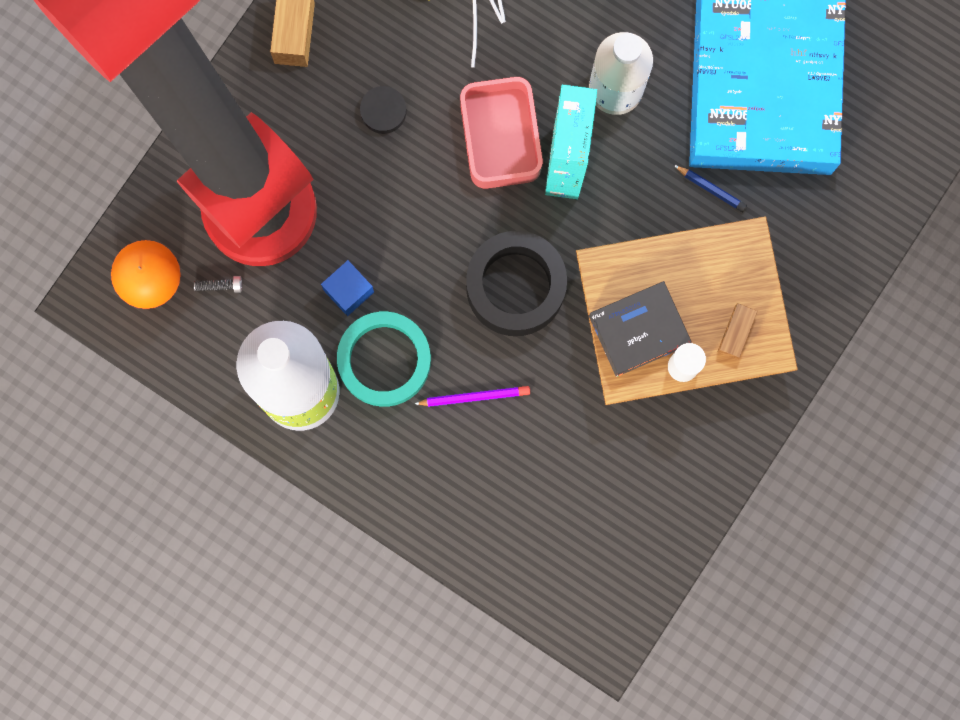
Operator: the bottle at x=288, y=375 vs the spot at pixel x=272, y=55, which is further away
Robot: spot at pixel x=272, y=55
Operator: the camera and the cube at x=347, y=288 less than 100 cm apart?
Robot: No
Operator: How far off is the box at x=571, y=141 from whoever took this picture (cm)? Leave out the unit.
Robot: 201
